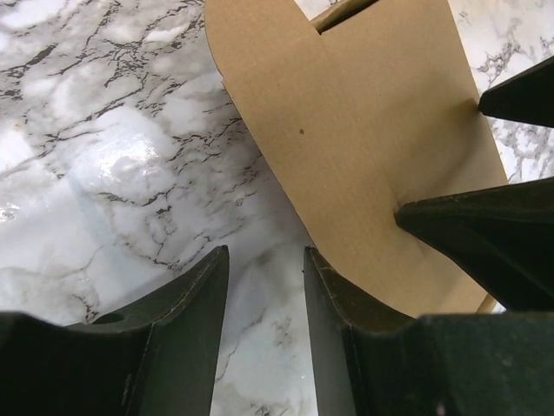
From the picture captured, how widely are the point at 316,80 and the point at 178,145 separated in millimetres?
68

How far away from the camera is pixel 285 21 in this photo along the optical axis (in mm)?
127

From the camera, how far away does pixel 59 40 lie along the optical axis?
133mm

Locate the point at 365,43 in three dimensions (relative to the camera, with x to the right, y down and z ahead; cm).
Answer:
(3.9, -7.2, 14.7)

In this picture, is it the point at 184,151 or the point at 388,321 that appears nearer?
the point at 388,321

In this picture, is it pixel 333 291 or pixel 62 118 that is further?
pixel 62 118

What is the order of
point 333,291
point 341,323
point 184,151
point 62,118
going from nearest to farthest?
point 341,323
point 333,291
point 62,118
point 184,151

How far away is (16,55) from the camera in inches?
4.95

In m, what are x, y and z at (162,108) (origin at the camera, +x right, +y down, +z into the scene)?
(-0.051, -0.045, 0.153)

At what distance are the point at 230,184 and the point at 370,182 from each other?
67 mm

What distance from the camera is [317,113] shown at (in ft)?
0.442

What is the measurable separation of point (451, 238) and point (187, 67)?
14.0 cm

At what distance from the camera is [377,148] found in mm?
152

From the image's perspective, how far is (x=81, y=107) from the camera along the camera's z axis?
136mm

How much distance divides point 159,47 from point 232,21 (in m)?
0.054

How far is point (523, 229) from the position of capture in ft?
0.347

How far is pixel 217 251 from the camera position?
136 mm

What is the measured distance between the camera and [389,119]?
156 mm

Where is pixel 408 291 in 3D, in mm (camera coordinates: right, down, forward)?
(63, 40, 163)

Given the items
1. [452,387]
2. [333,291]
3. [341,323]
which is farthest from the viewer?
[333,291]

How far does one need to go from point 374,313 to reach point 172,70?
5.41 inches

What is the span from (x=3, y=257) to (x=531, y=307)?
0.192 metres

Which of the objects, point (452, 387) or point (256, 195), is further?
point (256, 195)
